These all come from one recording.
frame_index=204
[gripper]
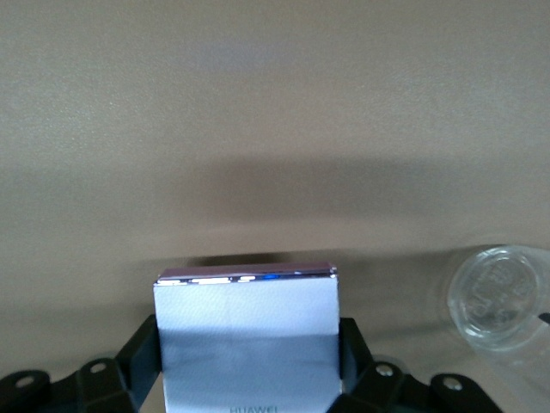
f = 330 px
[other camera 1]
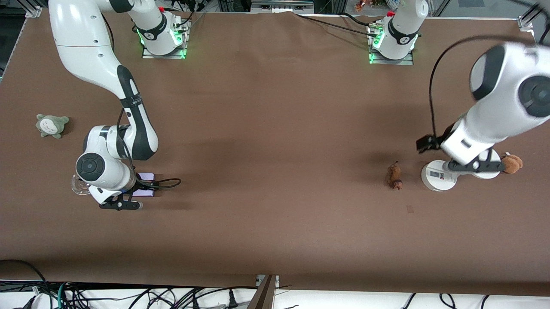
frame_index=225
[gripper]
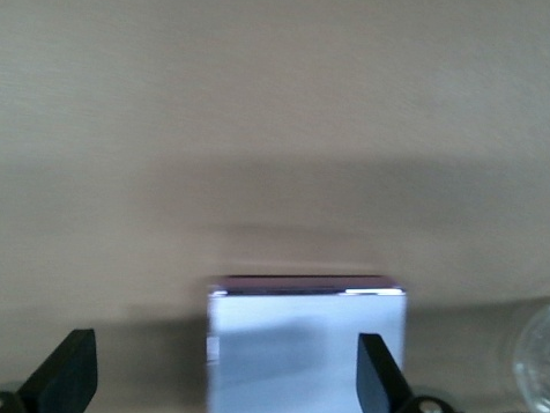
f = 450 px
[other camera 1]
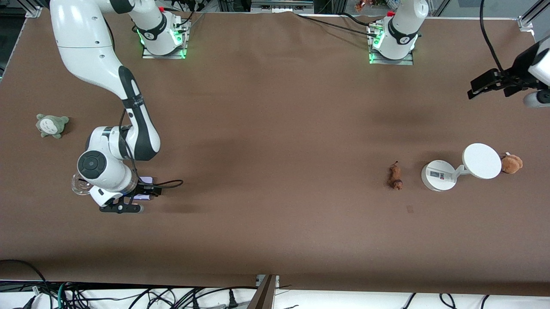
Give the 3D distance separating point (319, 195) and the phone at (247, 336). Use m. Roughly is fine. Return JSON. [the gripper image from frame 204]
{"value_m": 0.08}

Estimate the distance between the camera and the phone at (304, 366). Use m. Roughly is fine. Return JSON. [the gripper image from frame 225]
{"value_m": 0.18}

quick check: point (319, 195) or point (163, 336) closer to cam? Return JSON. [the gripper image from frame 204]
{"value": "point (163, 336)"}

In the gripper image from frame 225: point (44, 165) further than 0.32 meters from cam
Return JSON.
{"value": false}

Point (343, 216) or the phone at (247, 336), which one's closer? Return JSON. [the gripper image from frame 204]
{"value": "phone at (247, 336)"}

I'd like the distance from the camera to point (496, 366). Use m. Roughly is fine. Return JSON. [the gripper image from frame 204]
{"value_m": 0.20}

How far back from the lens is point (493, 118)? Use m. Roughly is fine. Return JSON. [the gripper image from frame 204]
{"value_m": 0.17}

